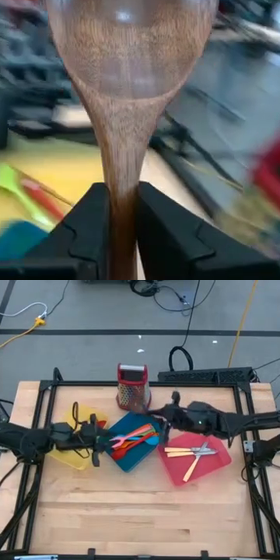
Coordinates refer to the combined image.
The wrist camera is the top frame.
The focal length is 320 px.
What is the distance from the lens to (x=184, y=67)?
11.6 cm

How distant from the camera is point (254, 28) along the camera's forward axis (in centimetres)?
267.5

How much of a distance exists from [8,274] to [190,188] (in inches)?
21.64

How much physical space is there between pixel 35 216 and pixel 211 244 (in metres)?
0.424

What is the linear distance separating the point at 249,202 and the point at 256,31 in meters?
2.665

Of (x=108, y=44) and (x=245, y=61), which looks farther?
(x=245, y=61)

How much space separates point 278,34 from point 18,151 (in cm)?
294.0

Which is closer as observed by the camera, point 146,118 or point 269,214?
point 146,118

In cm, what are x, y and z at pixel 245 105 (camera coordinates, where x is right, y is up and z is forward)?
(101.9, 33.7, 332.4)

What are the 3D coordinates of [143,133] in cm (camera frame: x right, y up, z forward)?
(0.1, 0.2, 10.8)

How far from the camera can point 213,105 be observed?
126.05 inches

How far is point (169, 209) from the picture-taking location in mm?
85

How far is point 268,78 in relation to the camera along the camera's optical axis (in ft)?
13.937

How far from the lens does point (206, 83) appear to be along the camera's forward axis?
3.605m

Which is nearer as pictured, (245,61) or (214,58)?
(245,61)

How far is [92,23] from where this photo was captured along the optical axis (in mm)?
109

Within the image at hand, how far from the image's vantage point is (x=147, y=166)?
0.619 metres

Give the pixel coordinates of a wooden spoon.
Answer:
[128, 52]
